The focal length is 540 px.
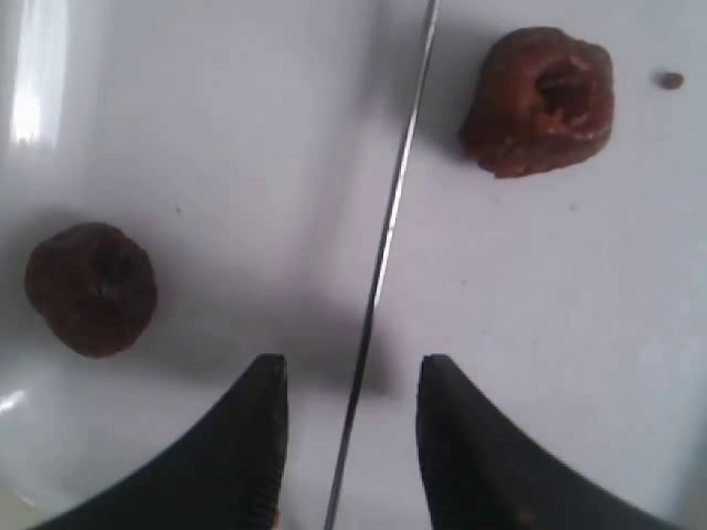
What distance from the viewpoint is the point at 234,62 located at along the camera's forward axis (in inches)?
4.66

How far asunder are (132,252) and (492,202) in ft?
0.27

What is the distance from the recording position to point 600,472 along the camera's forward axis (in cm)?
13.2

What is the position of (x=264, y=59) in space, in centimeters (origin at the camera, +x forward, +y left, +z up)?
(11.8, 1.9, 4.0)

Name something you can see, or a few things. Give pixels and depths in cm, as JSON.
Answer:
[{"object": "skewer", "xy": [388, 232], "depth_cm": 12.3}, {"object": "white tray", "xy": [199, 99], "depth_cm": 12.0}]

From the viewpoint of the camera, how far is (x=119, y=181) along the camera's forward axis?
0.410 feet

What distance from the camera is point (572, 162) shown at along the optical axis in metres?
0.10

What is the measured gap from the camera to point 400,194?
0.12 m

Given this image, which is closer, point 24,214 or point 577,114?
point 577,114

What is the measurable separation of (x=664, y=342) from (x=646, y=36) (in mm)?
67

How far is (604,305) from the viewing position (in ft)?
0.41

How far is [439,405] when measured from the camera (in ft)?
0.32

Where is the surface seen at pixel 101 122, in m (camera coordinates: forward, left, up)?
(0.122, 0.056, 0.027)

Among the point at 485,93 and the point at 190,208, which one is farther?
the point at 190,208

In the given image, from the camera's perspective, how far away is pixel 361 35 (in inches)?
4.56

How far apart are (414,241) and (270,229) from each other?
3.3 cm

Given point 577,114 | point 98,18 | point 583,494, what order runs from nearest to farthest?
point 583,494, point 577,114, point 98,18

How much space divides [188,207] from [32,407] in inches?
2.59
